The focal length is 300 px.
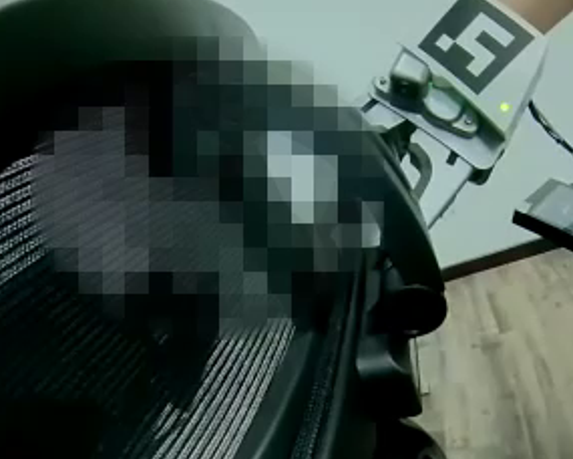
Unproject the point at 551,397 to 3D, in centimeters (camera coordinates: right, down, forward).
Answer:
(94.7, 51.2, 73.4)

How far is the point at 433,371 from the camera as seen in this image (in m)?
1.14

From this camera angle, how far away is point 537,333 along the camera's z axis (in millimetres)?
990

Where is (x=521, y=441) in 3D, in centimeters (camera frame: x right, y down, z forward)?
(79.7, 63.8, 67.0)

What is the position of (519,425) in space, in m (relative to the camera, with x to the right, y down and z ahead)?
(0.814, 0.607, 0.720)

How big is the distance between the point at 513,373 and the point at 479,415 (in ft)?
0.75

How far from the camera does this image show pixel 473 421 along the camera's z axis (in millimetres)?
837

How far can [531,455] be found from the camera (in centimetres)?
61.0

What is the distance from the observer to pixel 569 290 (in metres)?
1.06

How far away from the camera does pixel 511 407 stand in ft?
2.61

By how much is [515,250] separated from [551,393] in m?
0.86

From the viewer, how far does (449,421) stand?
0.89 meters

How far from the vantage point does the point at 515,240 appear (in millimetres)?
1409

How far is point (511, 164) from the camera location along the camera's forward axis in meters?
1.31

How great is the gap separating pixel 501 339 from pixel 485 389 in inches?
10.51
